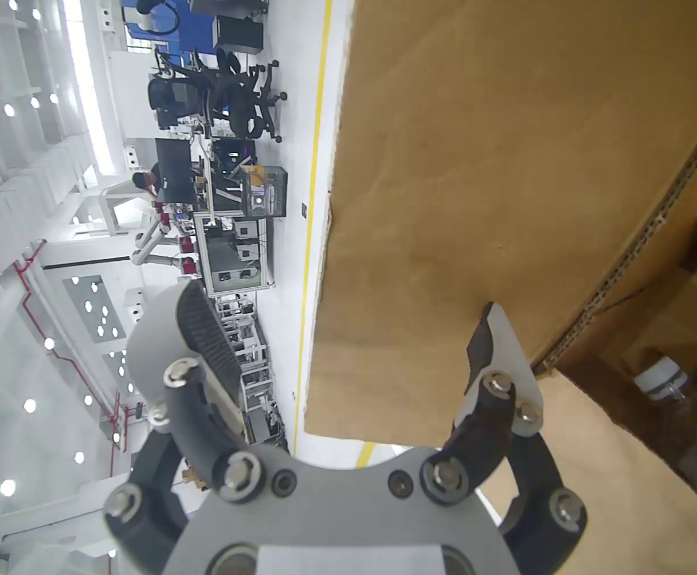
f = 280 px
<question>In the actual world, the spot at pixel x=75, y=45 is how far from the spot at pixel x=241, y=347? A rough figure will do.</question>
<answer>21 feet</answer>
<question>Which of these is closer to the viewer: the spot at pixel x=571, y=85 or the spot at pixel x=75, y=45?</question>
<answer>The spot at pixel x=571, y=85</answer>
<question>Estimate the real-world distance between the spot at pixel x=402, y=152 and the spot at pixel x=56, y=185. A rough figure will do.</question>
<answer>27 feet</answer>
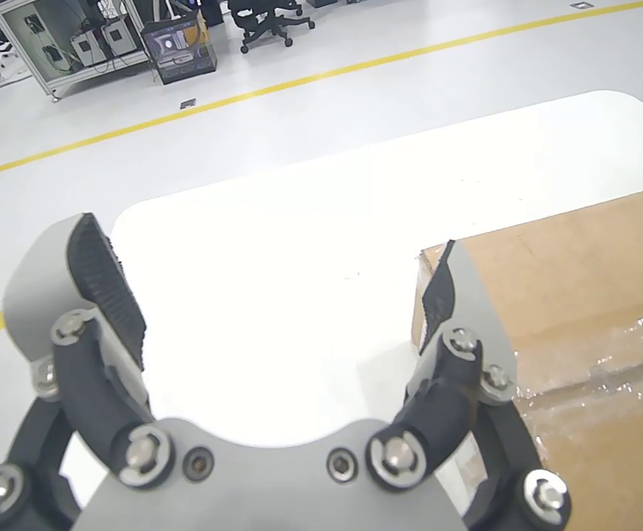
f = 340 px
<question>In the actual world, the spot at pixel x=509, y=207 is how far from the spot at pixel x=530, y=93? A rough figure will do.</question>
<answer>5 feet</answer>
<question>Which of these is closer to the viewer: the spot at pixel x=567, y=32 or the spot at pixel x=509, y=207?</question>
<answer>The spot at pixel x=509, y=207</answer>
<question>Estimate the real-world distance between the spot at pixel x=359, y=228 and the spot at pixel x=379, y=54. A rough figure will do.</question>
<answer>7 feet</answer>
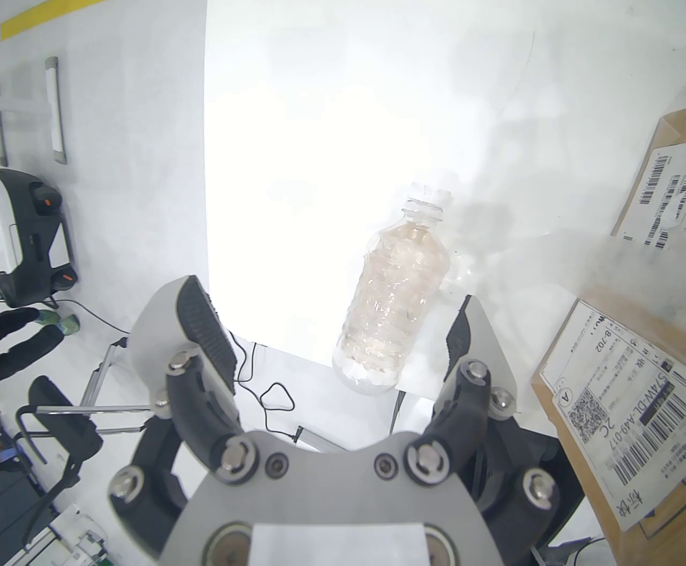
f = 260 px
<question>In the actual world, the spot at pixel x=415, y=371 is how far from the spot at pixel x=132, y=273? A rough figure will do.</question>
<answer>5 feet</answer>
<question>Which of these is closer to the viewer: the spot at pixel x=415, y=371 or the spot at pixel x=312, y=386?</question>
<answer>The spot at pixel x=415, y=371</answer>
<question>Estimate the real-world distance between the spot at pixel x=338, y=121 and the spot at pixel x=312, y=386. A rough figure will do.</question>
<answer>4 feet</answer>
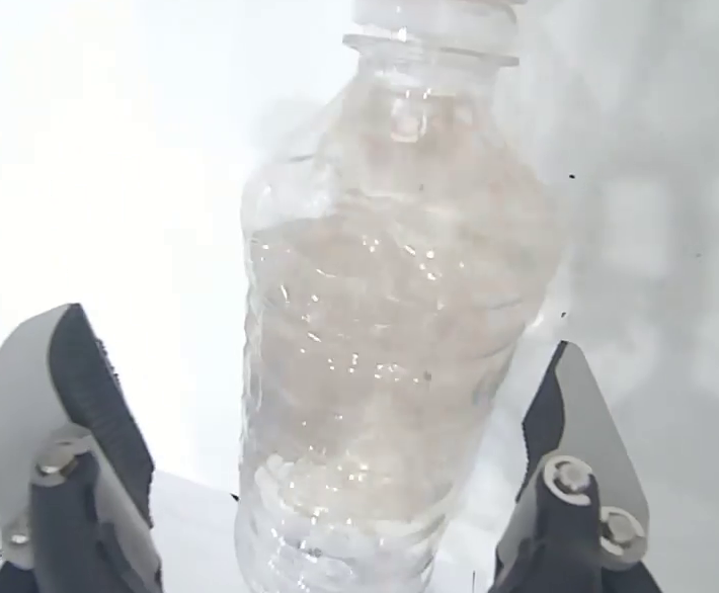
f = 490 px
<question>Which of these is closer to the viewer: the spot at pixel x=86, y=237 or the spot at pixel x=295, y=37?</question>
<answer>The spot at pixel x=295, y=37</answer>
